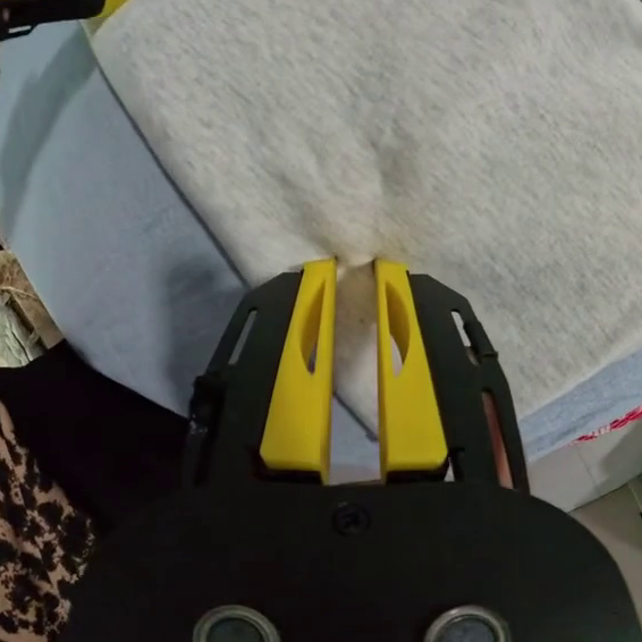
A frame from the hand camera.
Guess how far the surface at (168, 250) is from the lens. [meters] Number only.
0.233
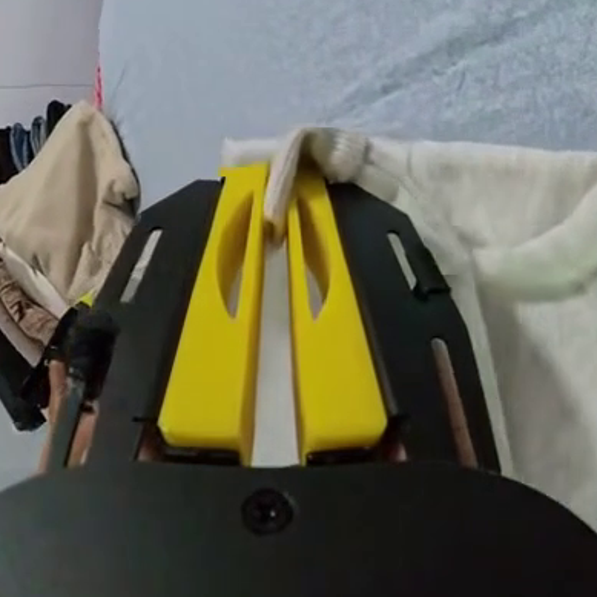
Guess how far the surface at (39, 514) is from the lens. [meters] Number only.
0.049
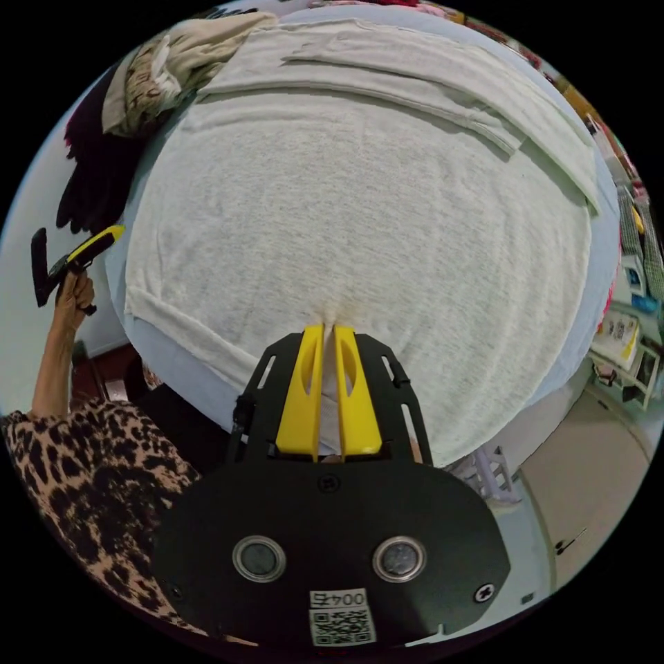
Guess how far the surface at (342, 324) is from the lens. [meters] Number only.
0.166
